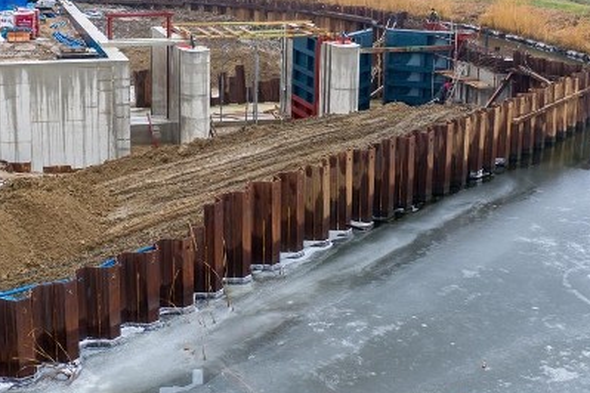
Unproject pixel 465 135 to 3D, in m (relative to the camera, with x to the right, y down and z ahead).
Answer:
(3.59, -1.31, 20.52)

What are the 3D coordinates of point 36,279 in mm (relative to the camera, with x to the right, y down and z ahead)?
(-3671, 1187, 13463)

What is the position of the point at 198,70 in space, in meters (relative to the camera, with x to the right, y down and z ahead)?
(-2.49, -3.28, 24.54)

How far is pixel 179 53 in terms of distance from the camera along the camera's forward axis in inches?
982

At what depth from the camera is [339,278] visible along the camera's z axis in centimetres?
1548

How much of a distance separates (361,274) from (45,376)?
5.80m

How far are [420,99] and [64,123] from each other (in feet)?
39.2

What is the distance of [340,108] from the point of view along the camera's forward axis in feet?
86.5

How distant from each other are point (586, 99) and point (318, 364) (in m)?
16.2

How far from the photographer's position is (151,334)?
43.1 ft

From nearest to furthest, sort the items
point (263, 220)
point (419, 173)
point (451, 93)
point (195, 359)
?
point (195, 359) → point (263, 220) → point (419, 173) → point (451, 93)

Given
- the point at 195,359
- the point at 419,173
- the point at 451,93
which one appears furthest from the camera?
the point at 451,93

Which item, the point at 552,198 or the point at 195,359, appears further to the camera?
the point at 552,198

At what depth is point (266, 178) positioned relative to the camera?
59.3 feet

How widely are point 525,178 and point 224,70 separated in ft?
42.1

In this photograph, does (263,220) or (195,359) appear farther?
(263,220)

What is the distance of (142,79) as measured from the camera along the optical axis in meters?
29.3

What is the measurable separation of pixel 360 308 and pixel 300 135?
807 cm

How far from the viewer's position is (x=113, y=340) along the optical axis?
12.7 meters

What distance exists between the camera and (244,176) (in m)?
18.4

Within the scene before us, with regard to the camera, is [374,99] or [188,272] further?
[374,99]

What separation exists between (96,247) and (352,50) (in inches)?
503

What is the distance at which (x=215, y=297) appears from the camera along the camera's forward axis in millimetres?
14431
